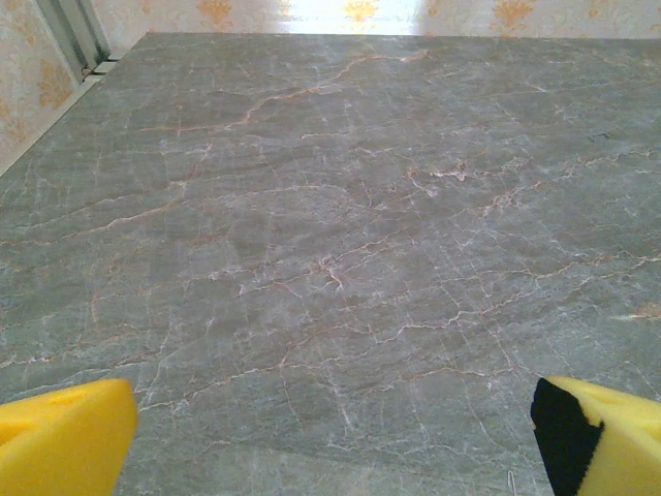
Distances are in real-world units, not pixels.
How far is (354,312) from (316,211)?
0.072 m

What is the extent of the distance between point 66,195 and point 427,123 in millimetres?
246

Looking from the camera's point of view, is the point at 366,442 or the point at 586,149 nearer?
the point at 366,442

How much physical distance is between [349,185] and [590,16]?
0.313m

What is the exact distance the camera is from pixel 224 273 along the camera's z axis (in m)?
0.208

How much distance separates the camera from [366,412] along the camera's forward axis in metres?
0.160

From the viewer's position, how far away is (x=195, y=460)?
0.150m

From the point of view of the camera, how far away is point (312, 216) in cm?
23.4

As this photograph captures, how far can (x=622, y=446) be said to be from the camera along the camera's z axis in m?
0.065

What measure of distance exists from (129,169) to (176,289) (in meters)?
0.113

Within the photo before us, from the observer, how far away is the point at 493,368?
0.170m

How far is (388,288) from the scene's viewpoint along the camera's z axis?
0.199 meters

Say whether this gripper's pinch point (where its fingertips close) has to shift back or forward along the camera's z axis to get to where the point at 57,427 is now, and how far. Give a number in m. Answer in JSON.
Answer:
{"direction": "back", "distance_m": 0.022}

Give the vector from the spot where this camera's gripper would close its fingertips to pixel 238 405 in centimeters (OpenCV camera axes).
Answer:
(-3.6, 2.9, 7.0)

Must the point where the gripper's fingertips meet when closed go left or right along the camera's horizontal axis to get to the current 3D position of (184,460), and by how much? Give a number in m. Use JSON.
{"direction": "left", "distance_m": 0.054}

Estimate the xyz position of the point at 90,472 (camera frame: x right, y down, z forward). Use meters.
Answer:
(-0.047, 0.045, 0.080)

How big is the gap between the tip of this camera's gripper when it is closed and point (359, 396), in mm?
76

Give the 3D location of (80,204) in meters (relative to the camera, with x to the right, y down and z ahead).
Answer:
(-0.151, -0.028, 0.248)

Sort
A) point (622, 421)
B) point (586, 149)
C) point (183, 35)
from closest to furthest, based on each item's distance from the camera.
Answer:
point (622, 421), point (586, 149), point (183, 35)

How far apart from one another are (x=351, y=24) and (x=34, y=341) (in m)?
0.377

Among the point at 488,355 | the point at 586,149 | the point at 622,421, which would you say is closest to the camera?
the point at 622,421

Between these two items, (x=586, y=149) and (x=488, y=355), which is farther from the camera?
(x=586, y=149)

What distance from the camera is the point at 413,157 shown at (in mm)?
267

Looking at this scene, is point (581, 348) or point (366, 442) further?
point (581, 348)

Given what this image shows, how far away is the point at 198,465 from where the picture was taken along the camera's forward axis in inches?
5.88

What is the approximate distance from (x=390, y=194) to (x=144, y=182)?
0.157 m

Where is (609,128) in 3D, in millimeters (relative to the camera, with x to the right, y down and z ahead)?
(200, -85, 283)
